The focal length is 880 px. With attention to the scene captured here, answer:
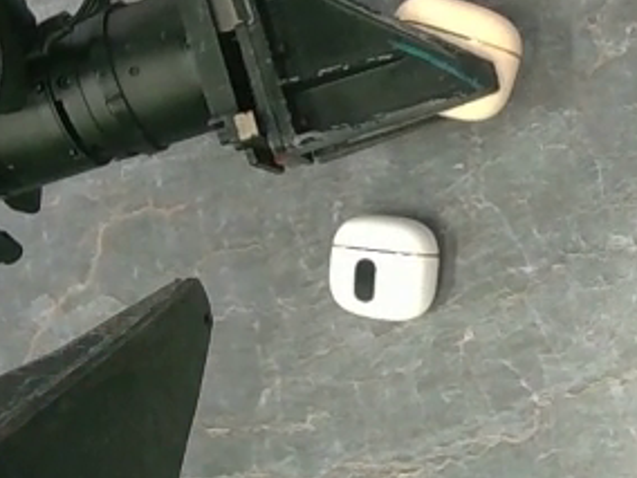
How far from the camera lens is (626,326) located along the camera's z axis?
0.33m

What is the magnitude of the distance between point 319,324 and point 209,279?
0.269 feet

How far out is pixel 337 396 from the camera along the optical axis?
0.42m

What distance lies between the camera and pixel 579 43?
34.3cm

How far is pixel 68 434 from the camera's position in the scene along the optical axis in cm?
10.4

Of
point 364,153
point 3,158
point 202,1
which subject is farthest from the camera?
point 364,153

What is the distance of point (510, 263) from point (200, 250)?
0.20 m

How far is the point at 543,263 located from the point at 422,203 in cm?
6.7

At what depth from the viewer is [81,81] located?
1.095 ft

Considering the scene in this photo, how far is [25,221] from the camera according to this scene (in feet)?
2.01

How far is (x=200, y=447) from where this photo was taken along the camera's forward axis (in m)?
0.49

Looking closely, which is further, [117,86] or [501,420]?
[501,420]

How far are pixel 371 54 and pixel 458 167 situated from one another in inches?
3.12

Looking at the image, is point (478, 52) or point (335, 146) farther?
point (335, 146)

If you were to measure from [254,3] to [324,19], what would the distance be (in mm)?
26

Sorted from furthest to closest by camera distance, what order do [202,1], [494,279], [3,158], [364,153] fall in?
[364,153], [494,279], [3,158], [202,1]

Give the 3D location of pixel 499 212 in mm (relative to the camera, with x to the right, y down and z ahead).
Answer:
(77, -11, 367)

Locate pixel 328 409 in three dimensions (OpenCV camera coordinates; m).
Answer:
(0.006, 0.081, 0.429)

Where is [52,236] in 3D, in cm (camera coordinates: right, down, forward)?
(-16.6, -0.3, 59.2)

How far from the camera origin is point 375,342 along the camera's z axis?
16.17 inches

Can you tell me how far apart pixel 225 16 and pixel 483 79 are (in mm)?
98

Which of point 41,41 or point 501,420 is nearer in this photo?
point 41,41

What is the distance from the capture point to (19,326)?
0.61 meters
